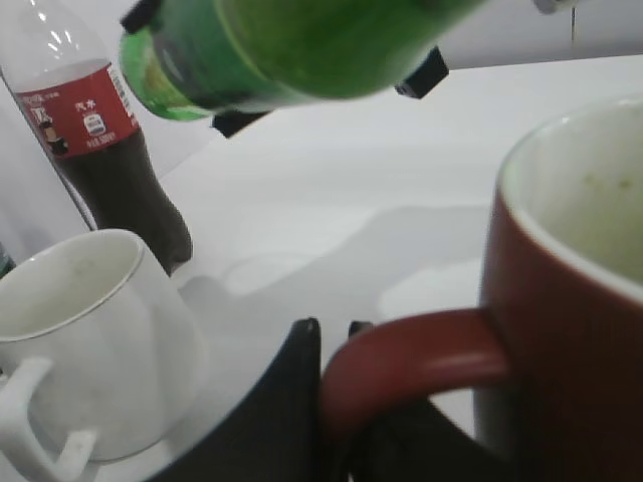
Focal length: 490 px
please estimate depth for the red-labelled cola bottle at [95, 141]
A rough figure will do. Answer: Maybe 33 cm.
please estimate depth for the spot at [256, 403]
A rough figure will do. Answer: Maybe 8 cm.
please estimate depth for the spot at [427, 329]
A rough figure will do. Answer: Maybe 8 cm.
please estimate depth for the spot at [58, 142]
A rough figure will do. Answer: Maybe 32 cm.
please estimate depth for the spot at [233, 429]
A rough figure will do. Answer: Maybe 7 cm.
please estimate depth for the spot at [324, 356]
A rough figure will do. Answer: Maybe 28 cm.
